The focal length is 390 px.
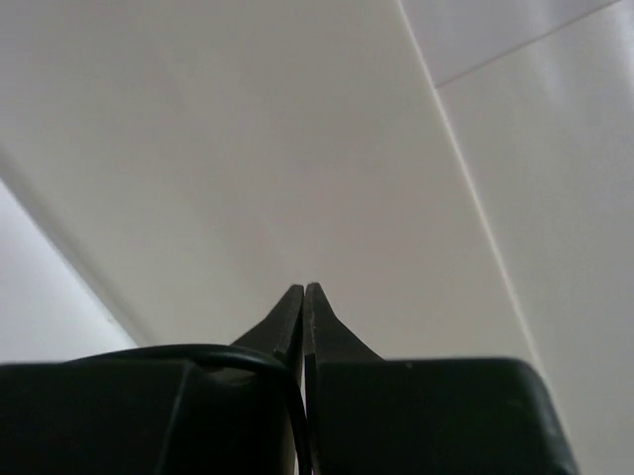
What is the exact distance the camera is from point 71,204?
53.1cm

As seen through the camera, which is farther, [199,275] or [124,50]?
[199,275]

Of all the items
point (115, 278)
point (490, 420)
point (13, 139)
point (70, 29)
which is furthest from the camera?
point (115, 278)

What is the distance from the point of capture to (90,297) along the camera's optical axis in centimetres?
57.4

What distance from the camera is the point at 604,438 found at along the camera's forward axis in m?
0.574

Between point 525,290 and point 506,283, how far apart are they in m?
0.027

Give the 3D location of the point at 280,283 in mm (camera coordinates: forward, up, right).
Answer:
(538, -59, -52)

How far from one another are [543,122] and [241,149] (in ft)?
1.095

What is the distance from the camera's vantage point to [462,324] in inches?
20.70

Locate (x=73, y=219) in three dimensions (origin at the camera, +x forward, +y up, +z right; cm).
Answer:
(54.2, 2.9, -34.3)

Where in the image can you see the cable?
(223,352)

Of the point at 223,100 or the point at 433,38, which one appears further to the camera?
the point at 223,100

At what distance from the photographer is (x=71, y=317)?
0.536 metres

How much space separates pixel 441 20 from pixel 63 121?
45.3cm

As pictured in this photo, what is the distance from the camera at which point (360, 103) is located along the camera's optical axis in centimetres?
42.2

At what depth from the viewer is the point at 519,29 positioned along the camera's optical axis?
378 mm

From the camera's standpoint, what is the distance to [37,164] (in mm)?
512

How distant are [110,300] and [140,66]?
35.0cm
